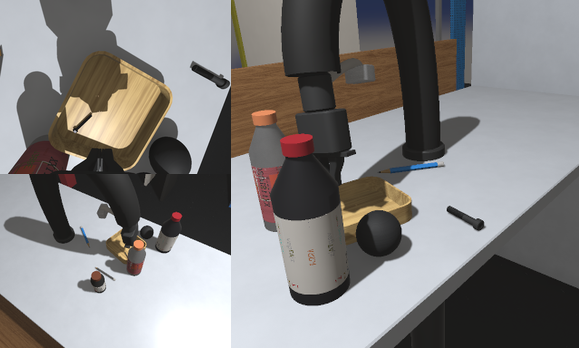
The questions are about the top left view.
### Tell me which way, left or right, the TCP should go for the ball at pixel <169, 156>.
right

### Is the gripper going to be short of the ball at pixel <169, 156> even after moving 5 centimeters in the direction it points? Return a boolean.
false

